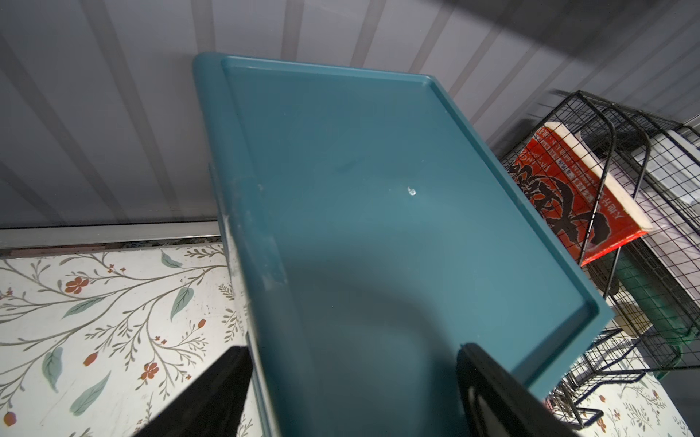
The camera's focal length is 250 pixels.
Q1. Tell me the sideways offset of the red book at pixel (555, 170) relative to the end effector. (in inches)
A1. right 9.7in

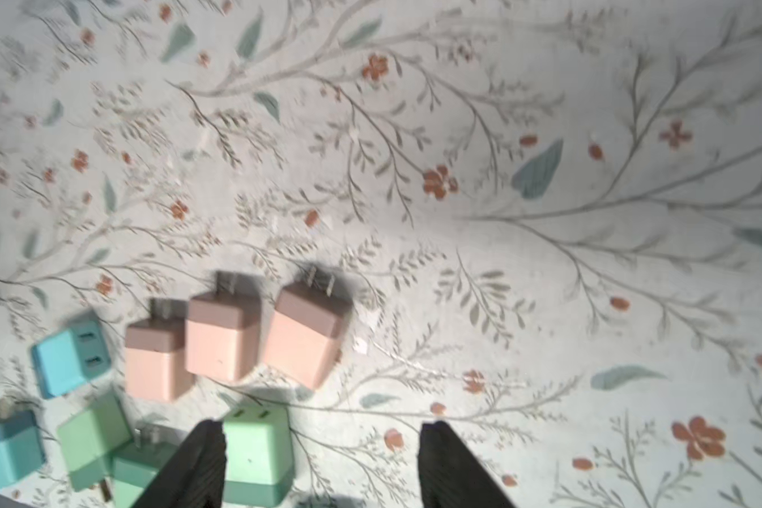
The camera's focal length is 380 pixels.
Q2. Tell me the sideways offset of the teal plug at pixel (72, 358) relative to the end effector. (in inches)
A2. left 7.5in

